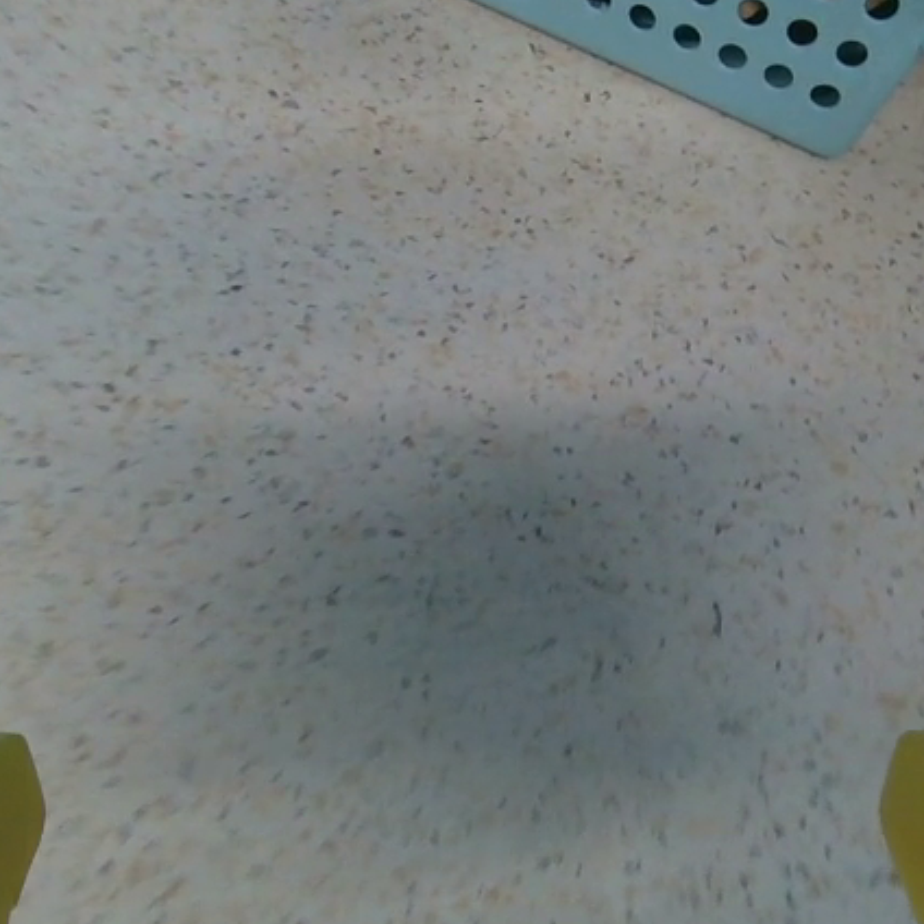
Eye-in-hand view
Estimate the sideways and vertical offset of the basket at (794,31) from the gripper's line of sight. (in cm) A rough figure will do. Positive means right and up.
[10, 8]

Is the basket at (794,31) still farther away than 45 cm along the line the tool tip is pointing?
No

